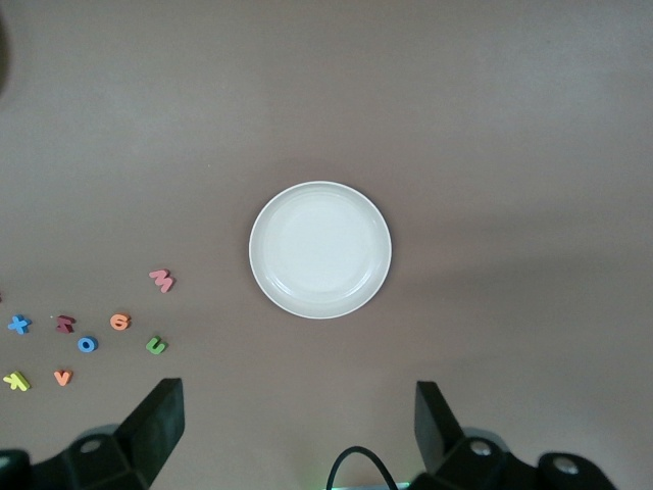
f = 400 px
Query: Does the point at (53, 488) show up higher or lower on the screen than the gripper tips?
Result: Lower
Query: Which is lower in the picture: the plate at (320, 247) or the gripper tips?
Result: The gripper tips
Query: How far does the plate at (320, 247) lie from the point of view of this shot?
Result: Approx. 0.571 m
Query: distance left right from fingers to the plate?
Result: Right by 0.003 m
